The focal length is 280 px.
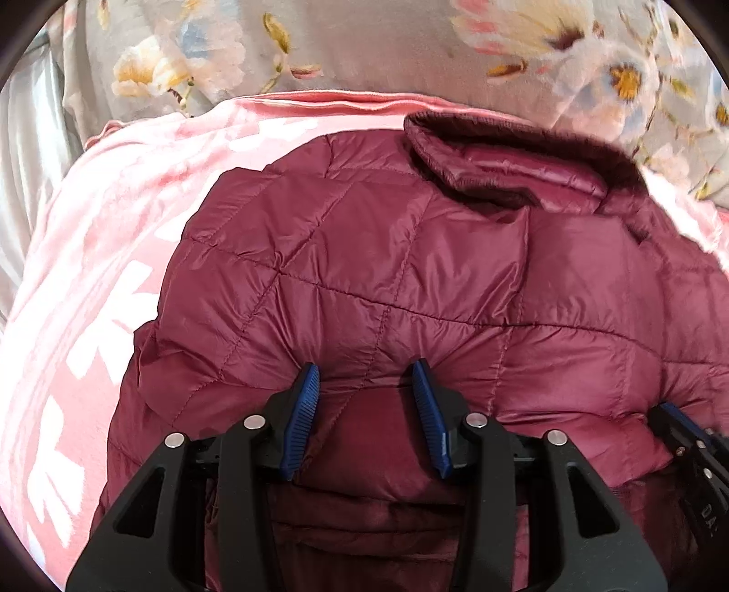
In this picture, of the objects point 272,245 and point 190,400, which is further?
point 272,245

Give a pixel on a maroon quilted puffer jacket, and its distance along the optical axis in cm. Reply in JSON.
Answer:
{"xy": [365, 251], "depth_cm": 14.4}

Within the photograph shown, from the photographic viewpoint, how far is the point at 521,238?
0.136 metres

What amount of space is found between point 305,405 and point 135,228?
299 mm

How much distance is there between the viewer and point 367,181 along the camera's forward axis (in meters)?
0.194

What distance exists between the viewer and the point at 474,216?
158mm

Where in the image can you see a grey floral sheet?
(365, 46)

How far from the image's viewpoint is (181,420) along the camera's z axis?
98mm

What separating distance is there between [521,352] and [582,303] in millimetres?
40

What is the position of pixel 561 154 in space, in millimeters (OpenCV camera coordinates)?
(179, -129, 184)

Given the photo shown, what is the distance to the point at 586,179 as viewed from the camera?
0.567 feet

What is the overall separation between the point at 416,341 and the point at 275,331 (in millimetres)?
66

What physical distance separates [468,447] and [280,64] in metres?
0.443

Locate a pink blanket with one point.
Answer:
[114, 228]

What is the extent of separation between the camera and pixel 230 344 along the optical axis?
0.125 meters

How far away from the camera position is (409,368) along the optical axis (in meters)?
0.119

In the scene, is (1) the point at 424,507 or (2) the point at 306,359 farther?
(2) the point at 306,359

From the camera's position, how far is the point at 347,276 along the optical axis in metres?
0.136

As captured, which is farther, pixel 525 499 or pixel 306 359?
pixel 306 359

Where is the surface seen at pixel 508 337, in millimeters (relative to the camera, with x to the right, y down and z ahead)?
(63, 18, 110)
